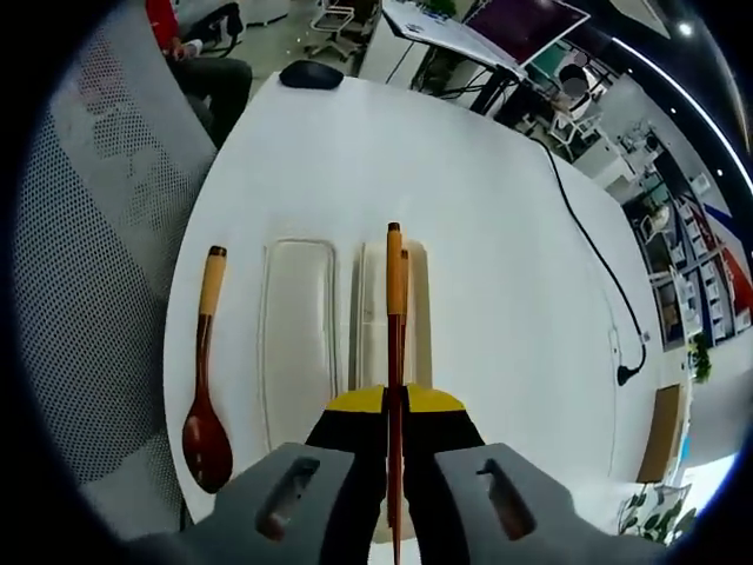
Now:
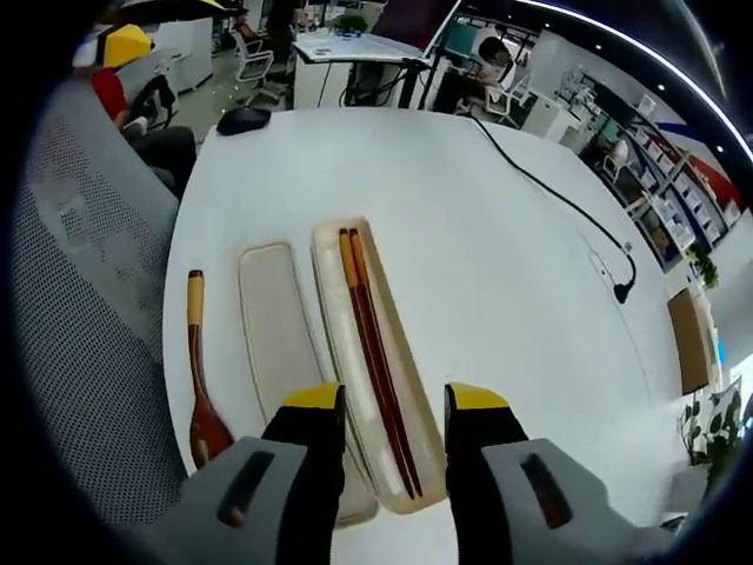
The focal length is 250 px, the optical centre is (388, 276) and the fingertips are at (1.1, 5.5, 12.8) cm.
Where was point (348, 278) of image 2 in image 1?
[390, 306]
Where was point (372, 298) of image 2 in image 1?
[405, 332]
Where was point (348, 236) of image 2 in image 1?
[399, 258]
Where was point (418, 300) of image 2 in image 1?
[449, 346]
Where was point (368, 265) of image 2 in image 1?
[412, 299]
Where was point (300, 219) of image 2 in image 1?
[350, 218]
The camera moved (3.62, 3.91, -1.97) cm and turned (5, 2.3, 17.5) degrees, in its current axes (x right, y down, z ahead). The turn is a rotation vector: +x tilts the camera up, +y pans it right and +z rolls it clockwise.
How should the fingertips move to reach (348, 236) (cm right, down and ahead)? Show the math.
In image 1: (399, 258)
Lens distortion: small
Without the rotation = (399, 258) rotated by (-5, -2.3, -17.5) degrees = (386, 279)
Parallax in y = 279 - 236 = 43 px
Pixels from centre = 279 - 276 = 3 px
Depth = (focal length * move down - pixels from centre * move ahead) / parallax = (250 * 3.91 - 3 * (-1.97)) / 43 = (977.5 - (-5.91)) / 43 = 983.41 / 43 = 22.9 cm
Right of the camera = (x - centre x) * depth / focal length = (348 - 388) * 22.9 / 250 = -3.7 cm
Down from the camera = (y - centre y) * depth / focal length = (236 - 276) * 22.9 / 250 = -3.7 cm
From the fingertips = (right, down, depth) - fingertips = (-3.7, -3.7, 22.9) - (1.1, 5.5, 12.8) = (-4.8, -9.2, 10.1) cm
Between the fingers? no
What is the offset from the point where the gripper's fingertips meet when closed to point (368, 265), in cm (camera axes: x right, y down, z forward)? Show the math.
In image 1: (412, 299)
Lens distortion: small
Without the rotation = (412, 299) rotated by (-5, -2.3, -17.5) degrees = (411, 314)
Parallax in y = 314 - 265 = 49 px
Pixels from centre = 314 - 276 = 38 px
Depth = (focal length * move down - pixels from centre * move ahead) / parallax = (250 * 3.91 - 38 * (-1.97)) / 49 = (977.5 - (-74.86)) / 49 = 1052.36 / 49 = 21.5 cm
Right of the camera = (x - centre x) * depth / focal length = (368 - 388) * 21.5 / 250 = -1.7 cm
Down from the camera = (y - centre y) * depth / focal length = (265 - 276) * 21.5 / 250 = -0.9 cm
From the fingertips = (right, down, depth) - fingertips = (-1.7, -0.9, 21.5) - (1.1, 5.5, 12.8) = (-2.8, -6.4, 8.7) cm
Between the fingers? no
